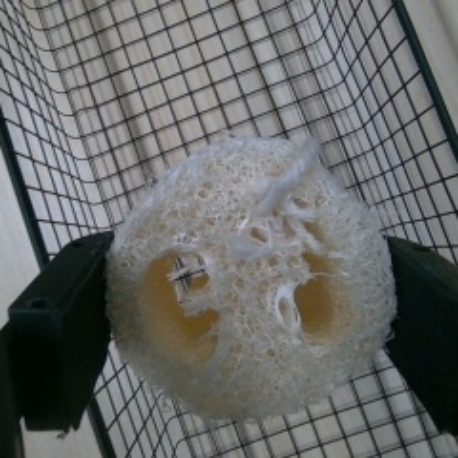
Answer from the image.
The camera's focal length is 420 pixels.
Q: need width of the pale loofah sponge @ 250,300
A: Approximately 5.0cm.
